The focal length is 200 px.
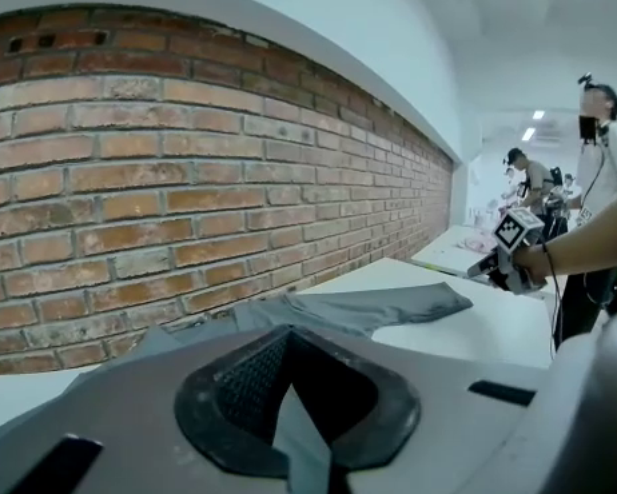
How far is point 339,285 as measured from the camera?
603mm

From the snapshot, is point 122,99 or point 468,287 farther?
point 468,287

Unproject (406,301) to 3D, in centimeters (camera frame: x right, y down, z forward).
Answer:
(24.7, 13.8, 48.4)

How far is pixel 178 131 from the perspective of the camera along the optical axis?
1.034ft

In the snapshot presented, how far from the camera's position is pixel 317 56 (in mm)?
422

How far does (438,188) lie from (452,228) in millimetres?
512

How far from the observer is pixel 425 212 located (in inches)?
58.21

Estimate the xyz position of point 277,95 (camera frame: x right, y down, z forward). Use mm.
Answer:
(-76, -403, 445)

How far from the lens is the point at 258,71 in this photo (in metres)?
0.392

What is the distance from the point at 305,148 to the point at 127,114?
0.453 m

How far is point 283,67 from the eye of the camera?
17.10 inches

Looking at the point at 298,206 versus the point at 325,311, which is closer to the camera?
the point at 325,311

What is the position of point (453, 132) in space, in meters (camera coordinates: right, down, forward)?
(1.362, -1.013, 1.492)

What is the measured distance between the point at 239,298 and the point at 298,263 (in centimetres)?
20.8

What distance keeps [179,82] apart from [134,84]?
0.307ft

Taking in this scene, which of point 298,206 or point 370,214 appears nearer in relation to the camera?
point 298,206

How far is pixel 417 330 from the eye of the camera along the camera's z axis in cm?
39.6

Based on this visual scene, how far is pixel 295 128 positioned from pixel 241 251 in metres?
0.373

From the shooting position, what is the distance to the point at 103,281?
27.3cm

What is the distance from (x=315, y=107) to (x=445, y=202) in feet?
6.946

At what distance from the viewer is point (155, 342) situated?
301 millimetres

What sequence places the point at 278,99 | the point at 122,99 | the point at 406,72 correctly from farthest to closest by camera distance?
the point at 406,72
the point at 278,99
the point at 122,99

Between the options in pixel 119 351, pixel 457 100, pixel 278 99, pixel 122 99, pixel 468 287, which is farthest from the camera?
pixel 457 100
